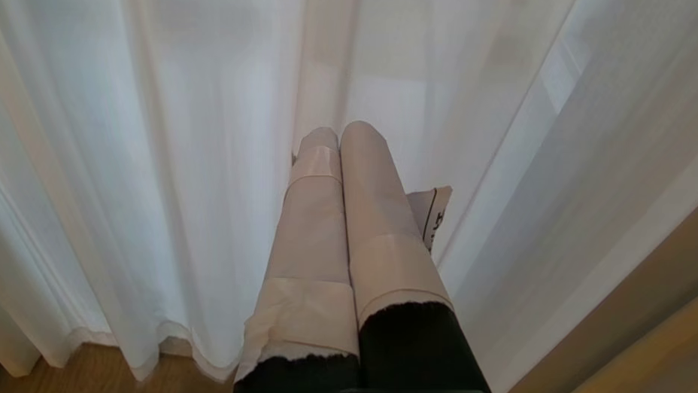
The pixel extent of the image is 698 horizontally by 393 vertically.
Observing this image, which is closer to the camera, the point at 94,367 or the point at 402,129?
the point at 402,129

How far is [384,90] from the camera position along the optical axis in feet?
1.966

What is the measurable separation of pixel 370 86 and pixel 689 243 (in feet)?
1.379

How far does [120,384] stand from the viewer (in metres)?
1.038

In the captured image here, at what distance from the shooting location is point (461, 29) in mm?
542

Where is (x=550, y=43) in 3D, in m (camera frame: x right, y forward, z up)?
(0.219, 0.542, 0.168)

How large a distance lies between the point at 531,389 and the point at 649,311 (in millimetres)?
317

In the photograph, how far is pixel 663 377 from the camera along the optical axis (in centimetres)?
72.0

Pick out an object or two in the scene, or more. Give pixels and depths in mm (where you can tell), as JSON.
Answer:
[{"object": "wooden floor", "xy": [42, 389], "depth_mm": 1010}, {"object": "beige drape", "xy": [681, 321]}]

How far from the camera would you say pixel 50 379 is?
1022mm

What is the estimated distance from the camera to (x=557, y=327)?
0.796 metres

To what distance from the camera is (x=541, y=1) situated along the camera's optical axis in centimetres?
51.5

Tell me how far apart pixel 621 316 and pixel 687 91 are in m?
0.354

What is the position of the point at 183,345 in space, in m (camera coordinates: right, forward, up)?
(-0.367, 1.053, -0.330)

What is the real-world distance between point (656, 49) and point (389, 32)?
26.9 cm

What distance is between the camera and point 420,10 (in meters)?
0.527

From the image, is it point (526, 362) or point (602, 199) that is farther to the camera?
point (526, 362)
